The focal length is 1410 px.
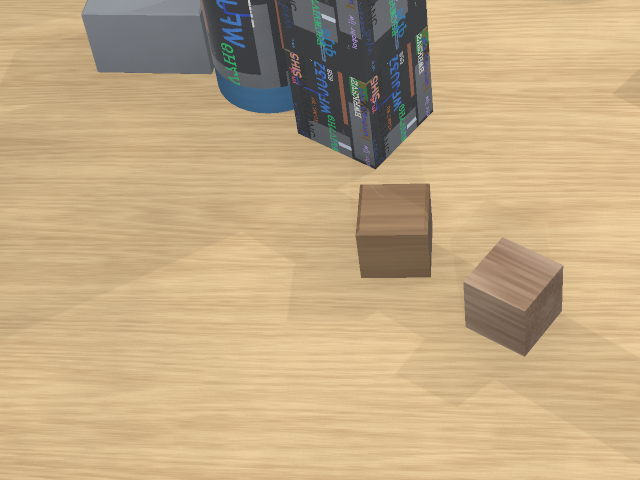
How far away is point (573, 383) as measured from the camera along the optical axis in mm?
527

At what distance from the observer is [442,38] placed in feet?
2.203

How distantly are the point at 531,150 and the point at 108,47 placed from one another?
207 mm

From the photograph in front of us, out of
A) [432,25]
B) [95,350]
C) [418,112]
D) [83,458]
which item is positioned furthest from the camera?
[432,25]

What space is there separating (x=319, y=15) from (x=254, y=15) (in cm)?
4.7

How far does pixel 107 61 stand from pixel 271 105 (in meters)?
0.088

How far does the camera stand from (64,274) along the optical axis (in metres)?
0.593

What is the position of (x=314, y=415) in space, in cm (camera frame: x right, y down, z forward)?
(-0.2, 6.6, 53.0)

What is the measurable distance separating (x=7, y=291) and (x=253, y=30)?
0.154m

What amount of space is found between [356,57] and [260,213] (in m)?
0.082

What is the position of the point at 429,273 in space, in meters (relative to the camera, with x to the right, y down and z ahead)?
(0.044, 0.013, 0.566)

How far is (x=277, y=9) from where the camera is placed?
606 millimetres

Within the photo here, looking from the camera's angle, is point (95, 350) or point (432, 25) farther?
point (432, 25)

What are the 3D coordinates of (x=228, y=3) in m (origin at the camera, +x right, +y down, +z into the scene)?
(-0.039, -0.102, 0.605)

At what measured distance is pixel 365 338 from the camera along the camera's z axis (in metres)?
0.552

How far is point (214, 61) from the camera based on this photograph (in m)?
0.647

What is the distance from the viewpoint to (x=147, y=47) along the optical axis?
664 millimetres

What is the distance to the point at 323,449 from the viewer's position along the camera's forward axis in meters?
0.519

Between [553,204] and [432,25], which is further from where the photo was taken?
[432,25]

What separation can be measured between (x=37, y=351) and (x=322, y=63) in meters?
0.167

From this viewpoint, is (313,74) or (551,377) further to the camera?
(313,74)

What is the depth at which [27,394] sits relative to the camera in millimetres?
551

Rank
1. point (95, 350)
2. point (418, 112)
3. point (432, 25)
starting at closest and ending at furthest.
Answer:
point (95, 350), point (418, 112), point (432, 25)
